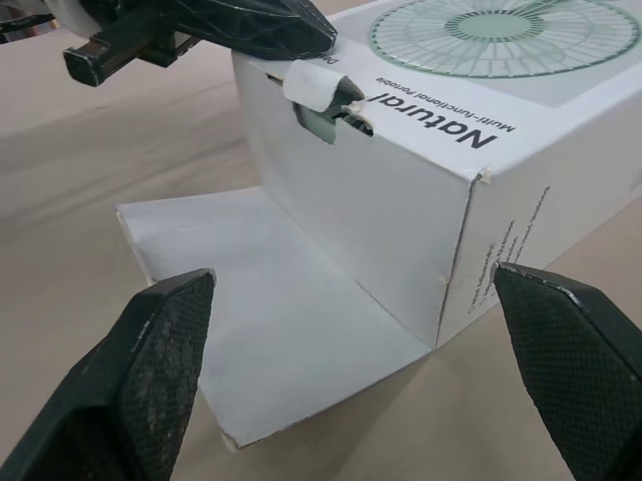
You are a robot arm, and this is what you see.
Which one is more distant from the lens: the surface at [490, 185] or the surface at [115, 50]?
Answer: the surface at [115, 50]
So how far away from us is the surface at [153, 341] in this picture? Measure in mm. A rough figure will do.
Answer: approximately 66 mm
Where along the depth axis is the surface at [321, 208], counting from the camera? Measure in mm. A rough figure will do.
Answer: approximately 175 mm
